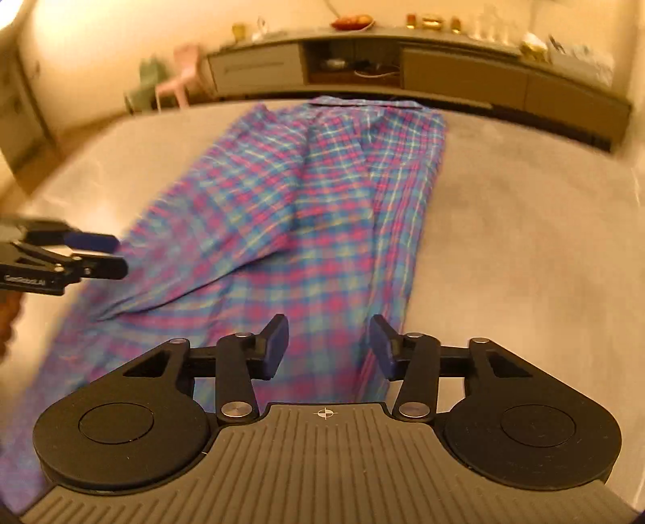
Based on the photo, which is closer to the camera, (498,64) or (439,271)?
(439,271)

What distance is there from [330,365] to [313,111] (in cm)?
38.0

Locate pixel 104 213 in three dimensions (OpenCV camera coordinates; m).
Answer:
(-0.347, -0.076, 0.366)

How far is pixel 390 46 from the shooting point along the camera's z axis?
121.1 cm

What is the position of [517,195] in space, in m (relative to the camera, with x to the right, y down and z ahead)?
(0.202, -0.072, 0.273)

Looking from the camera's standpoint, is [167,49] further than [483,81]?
Yes

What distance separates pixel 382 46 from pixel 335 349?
159.6cm

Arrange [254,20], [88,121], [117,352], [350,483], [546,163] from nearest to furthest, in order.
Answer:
[350,483]
[117,352]
[546,163]
[254,20]
[88,121]

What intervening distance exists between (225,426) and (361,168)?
0.286 m

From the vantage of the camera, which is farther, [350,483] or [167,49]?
[167,49]

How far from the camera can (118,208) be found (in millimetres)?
364

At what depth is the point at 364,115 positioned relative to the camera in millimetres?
380

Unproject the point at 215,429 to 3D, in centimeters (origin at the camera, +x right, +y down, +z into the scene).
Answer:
(-2.5, 3.6, 5.5)

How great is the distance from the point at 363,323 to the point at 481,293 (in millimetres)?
98

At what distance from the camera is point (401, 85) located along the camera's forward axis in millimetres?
1262

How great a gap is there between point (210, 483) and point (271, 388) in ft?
0.448

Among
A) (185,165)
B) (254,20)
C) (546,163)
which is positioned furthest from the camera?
(254,20)

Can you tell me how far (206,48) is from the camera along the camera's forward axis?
166.9 centimetres

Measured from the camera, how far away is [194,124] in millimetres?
501

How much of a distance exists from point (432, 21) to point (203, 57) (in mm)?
1611

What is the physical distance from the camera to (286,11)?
135.9cm

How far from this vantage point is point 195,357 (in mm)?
81

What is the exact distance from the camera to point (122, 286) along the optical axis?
0.228 metres
